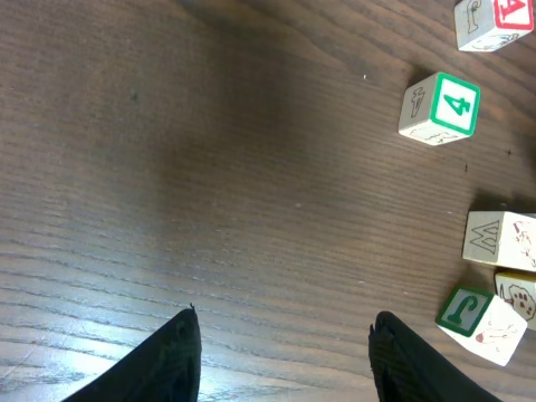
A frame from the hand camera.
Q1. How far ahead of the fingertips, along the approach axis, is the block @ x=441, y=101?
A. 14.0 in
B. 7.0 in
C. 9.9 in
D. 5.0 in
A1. D.

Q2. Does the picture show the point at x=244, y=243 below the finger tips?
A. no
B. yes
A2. A.

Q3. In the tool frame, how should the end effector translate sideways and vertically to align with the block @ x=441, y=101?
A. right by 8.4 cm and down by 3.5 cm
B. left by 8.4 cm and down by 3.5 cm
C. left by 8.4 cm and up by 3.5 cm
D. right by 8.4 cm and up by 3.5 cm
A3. D.

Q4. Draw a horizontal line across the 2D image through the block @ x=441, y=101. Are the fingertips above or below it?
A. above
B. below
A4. B.

